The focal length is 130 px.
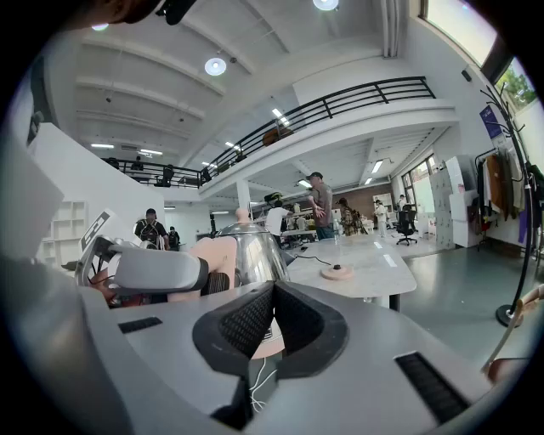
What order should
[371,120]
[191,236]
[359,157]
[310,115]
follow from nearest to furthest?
[371,120], [310,115], [359,157], [191,236]

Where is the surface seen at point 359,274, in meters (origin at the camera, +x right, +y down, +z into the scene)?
(0.386, 0.255, 0.485)

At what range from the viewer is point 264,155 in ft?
9.181

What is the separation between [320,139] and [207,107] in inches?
188.52

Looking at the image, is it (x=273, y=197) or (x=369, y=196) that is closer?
(x=273, y=197)

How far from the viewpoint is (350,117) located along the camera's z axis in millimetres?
1822

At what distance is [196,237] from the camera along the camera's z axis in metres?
5.109

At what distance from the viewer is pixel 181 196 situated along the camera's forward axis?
13.951ft

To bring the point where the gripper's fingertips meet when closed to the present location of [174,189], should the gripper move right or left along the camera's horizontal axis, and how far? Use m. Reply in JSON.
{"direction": "left", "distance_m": 3.704}

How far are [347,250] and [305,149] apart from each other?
86.86 inches

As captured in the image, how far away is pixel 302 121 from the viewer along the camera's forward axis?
106.64 inches

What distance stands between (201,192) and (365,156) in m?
5.745

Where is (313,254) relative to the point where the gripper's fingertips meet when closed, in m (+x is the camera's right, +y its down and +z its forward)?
(0.330, 0.246, 0.898)

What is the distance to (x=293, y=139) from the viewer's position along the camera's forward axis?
7.884 ft

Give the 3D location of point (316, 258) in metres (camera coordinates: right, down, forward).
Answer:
(0.308, 0.294, 0.875)

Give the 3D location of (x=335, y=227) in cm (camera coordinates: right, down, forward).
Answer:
(66.8, 10.2, 131.3)

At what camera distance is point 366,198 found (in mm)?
5221

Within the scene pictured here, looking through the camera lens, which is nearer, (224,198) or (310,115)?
(310,115)

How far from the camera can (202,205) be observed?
547.4cm

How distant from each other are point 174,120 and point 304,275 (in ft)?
21.721

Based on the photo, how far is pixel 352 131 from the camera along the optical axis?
188.4cm

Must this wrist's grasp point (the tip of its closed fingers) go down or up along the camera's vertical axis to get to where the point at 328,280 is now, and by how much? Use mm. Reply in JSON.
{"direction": "down", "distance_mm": 226}

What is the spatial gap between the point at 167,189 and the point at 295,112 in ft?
15.939

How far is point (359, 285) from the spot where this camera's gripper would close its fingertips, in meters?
0.497

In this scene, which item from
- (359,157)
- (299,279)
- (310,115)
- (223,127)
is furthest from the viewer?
(223,127)

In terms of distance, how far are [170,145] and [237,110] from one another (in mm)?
4072

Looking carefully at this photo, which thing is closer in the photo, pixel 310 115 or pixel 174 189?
pixel 310 115
